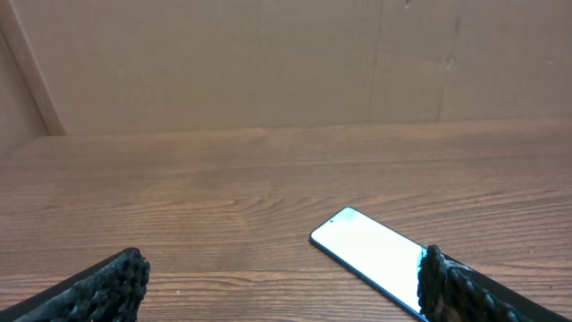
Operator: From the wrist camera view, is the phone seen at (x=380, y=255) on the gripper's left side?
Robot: no
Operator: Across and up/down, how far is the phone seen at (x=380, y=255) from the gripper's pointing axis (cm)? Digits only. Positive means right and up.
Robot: [9.9, -15.2]
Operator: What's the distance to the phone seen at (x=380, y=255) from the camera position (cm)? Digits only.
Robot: 30.6
